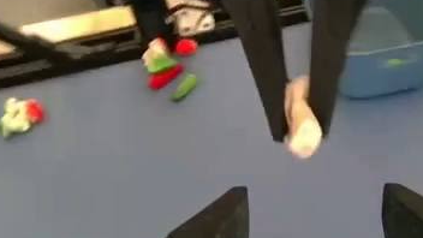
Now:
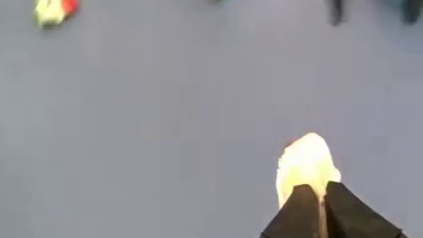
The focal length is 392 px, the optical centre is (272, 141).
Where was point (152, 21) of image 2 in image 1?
[113, 125]
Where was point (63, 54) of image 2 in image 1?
[23, 162]
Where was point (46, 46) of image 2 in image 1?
[8, 154]
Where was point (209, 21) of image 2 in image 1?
[169, 122]
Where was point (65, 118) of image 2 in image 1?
[16, 227]
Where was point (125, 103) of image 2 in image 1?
[79, 208]
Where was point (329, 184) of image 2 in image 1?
moved
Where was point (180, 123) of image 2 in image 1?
[134, 225]
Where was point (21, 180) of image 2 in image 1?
out of view
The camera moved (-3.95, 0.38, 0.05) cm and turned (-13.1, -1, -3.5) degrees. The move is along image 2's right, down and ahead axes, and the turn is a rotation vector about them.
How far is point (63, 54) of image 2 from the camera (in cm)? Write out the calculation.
In image 1: (23, 162)
Lens distortion: small
Corrected for the turn = (23, 162) rotated by (13.1, 1, 3.5) degrees = (30, 57)
Parallax in x = 30 - 63 = -33 px
Pixels from centre = 30 - 272 = -242 px
Depth = (focal length × move right - pixels from centre × move ahead) / parallax = (392 × (-3.95) - (-242) × 0.05) / (-33) = (-1548.4 - (-12.1)) / (-33) = -1536.3 / (-33) = 46.6 cm
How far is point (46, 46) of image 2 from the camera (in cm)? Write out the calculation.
In image 1: (8, 154)
Lens distortion: too large to triangulate
Depth by eye ≈ 47.5 cm
